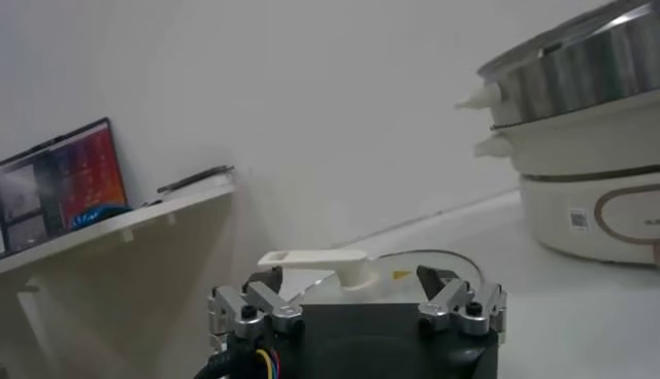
**Question:** camera-to-point <57, 168> minus camera-to-point <300, 75>, in cm? Digits only.
**Answer:** 14.9

